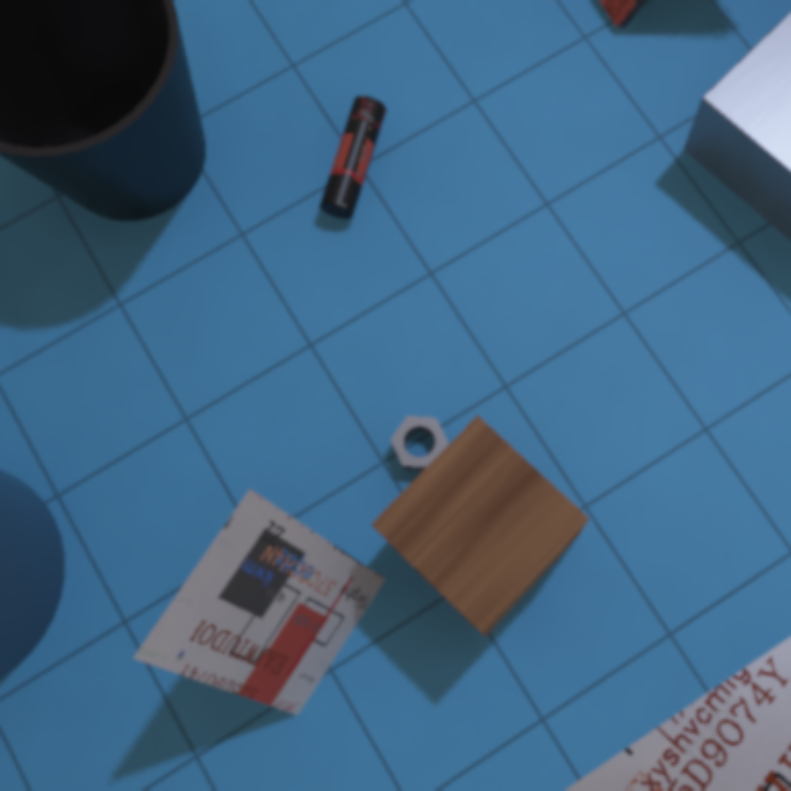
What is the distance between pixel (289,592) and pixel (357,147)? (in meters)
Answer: 0.183
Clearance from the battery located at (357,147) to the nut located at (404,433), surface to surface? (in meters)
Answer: 0.088
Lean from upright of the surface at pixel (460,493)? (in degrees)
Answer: 90
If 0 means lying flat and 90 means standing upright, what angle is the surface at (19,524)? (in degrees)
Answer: 90
